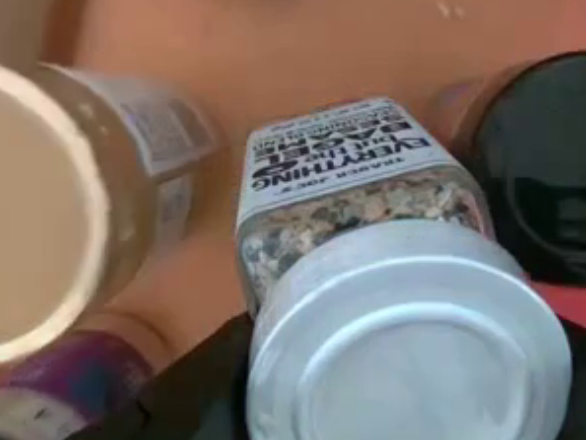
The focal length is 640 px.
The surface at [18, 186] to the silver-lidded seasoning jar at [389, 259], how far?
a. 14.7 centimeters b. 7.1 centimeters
b.
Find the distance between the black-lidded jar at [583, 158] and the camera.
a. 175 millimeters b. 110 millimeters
b.
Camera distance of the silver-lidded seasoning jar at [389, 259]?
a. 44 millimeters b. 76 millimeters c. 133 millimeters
b.
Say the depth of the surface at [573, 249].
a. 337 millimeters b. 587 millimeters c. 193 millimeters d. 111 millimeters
d.
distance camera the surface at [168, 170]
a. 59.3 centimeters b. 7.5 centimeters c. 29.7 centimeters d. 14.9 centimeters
d.
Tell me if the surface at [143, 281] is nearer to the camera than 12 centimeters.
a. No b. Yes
a.
